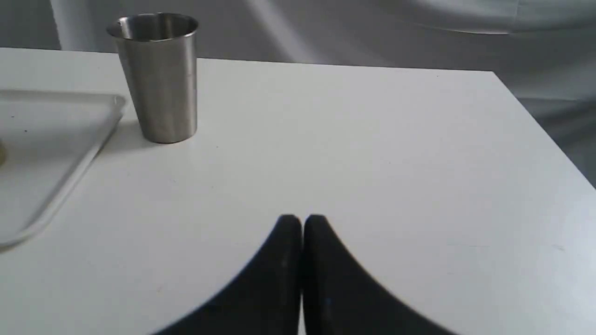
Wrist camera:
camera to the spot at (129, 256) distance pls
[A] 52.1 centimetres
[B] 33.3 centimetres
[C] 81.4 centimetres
[B]
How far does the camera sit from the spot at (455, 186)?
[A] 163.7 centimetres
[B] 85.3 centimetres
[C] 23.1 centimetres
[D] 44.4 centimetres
[D]
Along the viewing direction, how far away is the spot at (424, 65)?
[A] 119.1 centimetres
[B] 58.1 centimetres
[A]
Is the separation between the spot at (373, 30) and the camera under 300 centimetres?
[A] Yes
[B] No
[A]
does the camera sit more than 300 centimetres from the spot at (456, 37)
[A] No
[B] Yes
[A]
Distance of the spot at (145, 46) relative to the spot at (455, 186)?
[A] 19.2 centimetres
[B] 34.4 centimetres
[B]
